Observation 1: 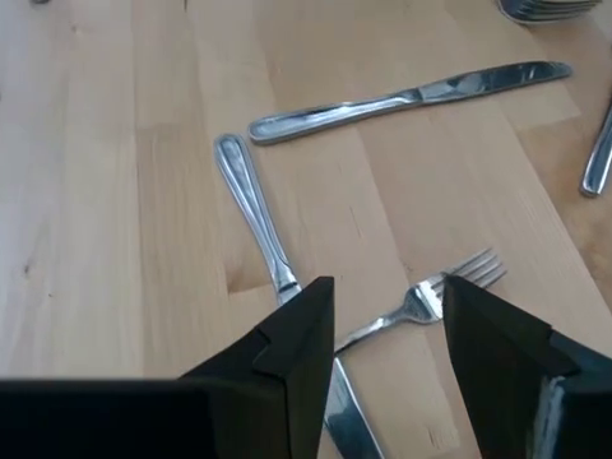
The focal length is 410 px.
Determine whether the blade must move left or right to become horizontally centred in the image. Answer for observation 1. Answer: Left.
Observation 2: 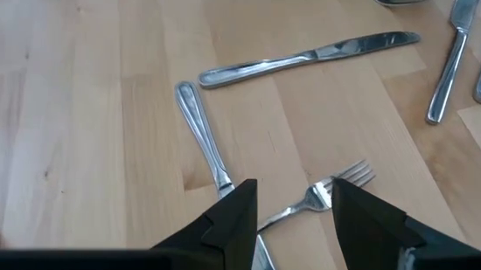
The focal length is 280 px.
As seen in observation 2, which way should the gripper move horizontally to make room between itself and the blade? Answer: Left.
